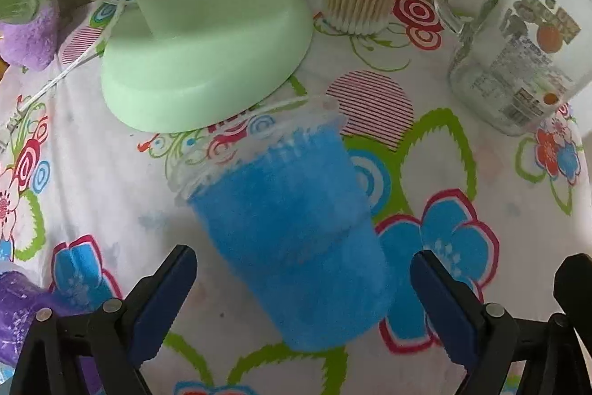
**If the blue cup stays put, does the green desk fan need a nudge closer to the camera or farther from the camera to meet it?**
Closer

**For grasp planning: is the width of the blue cup more than 7.2 cm?**
Nope

**Up or down: where is the green desk fan in the image relative to the blue cup?**
Up

